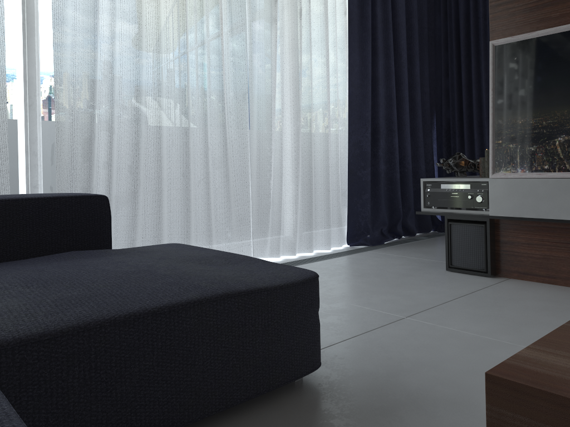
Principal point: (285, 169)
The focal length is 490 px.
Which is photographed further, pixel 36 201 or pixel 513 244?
pixel 513 244

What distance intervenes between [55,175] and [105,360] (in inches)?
68.9

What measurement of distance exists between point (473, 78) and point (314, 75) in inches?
58.3

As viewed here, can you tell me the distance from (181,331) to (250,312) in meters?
0.18

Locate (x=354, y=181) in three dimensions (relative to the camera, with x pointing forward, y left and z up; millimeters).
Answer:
(3609, -513, -87)

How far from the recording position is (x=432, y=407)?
1.16 meters

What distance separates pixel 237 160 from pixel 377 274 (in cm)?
103

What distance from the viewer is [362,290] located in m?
2.30

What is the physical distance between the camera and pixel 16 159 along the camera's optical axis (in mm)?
2269

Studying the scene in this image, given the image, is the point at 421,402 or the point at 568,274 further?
the point at 568,274

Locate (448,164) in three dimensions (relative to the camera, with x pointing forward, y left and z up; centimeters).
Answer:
(294, -98, 3)

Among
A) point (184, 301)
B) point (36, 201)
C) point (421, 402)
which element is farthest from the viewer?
point (36, 201)

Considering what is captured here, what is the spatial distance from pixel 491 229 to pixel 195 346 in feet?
6.28

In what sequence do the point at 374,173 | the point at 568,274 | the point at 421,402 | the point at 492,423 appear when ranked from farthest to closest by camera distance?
the point at 374,173
the point at 568,274
the point at 421,402
the point at 492,423

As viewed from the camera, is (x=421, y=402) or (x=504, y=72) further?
(x=504, y=72)

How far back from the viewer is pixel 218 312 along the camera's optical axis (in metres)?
1.09

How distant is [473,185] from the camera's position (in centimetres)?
262

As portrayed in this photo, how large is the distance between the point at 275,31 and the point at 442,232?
230 cm

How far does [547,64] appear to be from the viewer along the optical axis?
2309 millimetres

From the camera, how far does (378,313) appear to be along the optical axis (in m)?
1.93

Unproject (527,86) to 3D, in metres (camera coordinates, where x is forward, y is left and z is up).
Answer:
(2.37, -1.17, 0.40)

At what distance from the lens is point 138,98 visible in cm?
247

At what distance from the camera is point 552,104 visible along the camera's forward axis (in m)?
2.29
